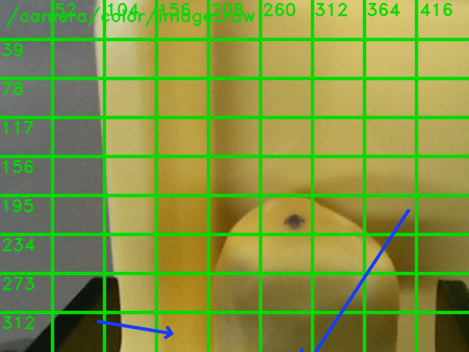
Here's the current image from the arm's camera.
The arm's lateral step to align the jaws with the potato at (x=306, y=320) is 0.3 inches right.
